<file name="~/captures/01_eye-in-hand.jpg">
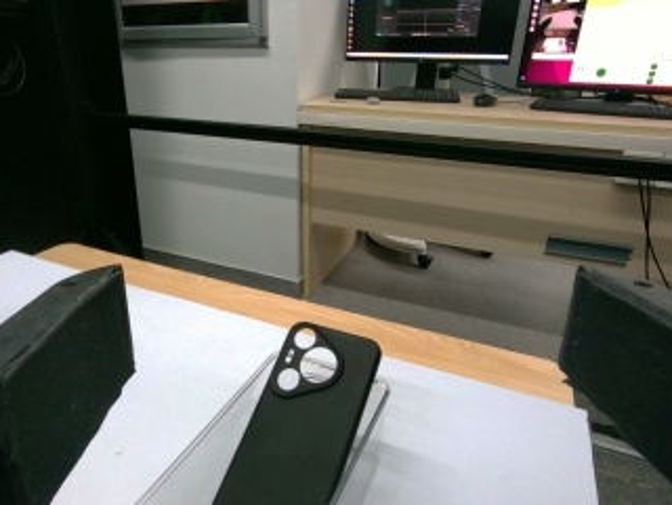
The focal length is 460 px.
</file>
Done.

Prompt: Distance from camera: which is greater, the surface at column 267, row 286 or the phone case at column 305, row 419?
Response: surface at column 267, row 286

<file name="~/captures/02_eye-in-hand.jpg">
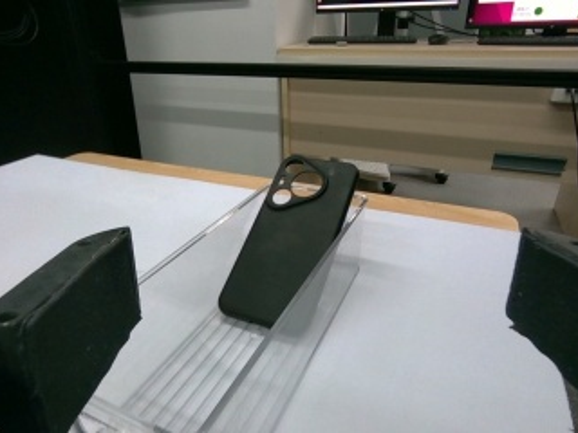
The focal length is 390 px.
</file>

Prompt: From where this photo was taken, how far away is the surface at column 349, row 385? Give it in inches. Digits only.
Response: 10.1

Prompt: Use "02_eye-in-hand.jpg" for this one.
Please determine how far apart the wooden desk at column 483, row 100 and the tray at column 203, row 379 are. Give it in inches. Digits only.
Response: 53.9

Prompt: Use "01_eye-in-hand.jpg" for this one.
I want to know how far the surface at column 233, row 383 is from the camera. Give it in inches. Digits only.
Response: 17.4

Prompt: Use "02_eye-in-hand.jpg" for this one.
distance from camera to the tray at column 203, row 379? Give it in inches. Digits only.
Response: 10.2

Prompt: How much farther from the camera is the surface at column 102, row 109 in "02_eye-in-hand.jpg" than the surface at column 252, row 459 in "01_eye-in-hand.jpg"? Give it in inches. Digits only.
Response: 50.8

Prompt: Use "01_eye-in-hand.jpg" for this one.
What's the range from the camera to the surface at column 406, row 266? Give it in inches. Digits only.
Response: 84.1

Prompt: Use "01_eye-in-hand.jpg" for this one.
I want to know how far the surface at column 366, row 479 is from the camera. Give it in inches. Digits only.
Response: 12.8

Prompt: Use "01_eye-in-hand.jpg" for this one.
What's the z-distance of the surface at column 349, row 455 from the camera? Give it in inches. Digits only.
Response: 12.4

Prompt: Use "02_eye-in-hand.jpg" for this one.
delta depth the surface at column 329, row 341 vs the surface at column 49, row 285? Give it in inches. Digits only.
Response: 8.8

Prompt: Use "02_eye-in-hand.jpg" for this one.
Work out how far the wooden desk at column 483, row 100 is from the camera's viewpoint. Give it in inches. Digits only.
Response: 51.9

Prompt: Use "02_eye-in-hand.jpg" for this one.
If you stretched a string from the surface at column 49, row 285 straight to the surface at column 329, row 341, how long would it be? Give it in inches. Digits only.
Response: 9.8

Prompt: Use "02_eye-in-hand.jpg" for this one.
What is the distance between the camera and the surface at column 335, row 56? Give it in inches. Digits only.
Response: 55.3

